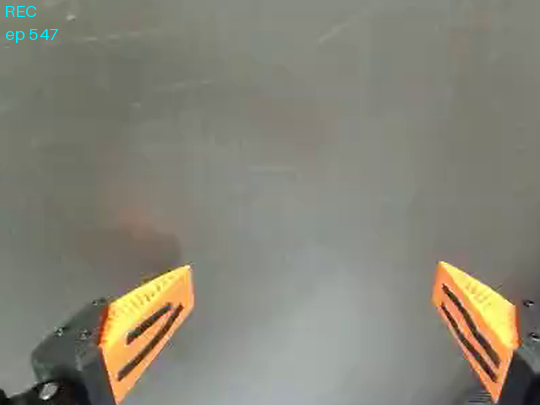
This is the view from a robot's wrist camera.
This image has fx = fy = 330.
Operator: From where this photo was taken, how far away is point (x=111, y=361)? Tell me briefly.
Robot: About 12.8 centimetres.
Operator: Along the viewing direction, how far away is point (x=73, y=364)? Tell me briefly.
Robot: Looks like 11.8 centimetres.
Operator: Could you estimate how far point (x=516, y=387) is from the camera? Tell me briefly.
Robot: Roughly 10.4 centimetres.
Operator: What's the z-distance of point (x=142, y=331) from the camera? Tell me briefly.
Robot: Estimated at 15.0 centimetres.
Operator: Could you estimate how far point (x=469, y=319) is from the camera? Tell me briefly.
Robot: Estimated at 13.4 centimetres.
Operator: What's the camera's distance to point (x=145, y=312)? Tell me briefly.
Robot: Depth: 14.9 centimetres.
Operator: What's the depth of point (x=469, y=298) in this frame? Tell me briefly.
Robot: About 13.5 centimetres from the camera.
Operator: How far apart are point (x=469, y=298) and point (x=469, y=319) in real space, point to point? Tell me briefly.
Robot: About 0.9 centimetres.
